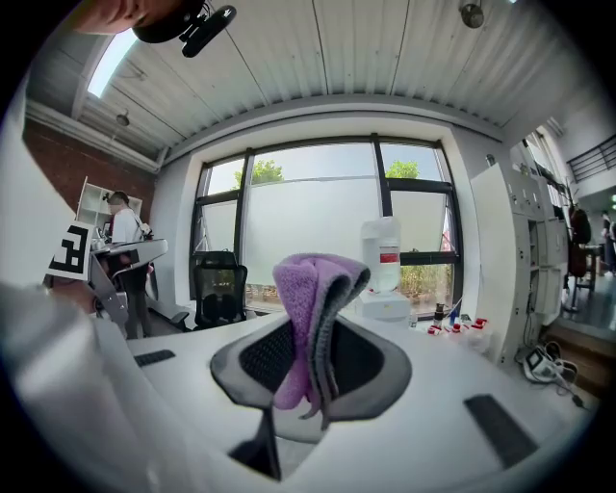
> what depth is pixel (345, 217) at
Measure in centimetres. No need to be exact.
about 151 centimetres
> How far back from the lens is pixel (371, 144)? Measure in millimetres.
about 1495 millimetres
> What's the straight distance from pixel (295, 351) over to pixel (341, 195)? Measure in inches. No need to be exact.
about 63 inches
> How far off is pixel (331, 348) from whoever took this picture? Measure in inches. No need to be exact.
about 3 inches
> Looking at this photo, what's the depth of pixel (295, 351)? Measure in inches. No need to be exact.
about 4 inches
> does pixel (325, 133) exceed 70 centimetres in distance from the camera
yes
